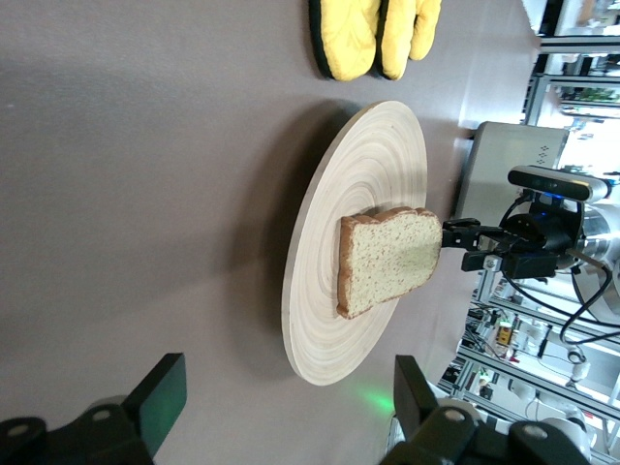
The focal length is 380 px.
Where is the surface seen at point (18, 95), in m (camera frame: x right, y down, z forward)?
(-0.124, -0.059, 0.157)

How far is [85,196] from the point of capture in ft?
0.62

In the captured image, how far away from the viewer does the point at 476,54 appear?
688mm

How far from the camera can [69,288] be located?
7.64 inches

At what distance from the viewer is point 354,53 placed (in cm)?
32.0

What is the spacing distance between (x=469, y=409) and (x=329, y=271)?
285mm

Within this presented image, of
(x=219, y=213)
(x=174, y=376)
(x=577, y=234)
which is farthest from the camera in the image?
(x=577, y=234)

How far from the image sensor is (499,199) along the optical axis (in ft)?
2.55

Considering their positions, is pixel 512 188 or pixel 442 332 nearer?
pixel 512 188

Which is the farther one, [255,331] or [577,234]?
[577,234]

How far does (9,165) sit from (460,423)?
198 millimetres

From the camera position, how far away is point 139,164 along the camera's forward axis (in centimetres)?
20.9

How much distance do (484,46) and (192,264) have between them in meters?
0.73

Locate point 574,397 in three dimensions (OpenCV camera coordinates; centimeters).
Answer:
(94.3, 58.0, 134.1)

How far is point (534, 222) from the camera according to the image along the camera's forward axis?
1.469ft

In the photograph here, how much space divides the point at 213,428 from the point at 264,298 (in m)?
0.12

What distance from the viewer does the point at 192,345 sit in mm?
279

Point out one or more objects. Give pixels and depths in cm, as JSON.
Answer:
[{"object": "plate", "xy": [358, 175], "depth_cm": 39.0}, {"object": "toast", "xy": [387, 257], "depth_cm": 44.6}]
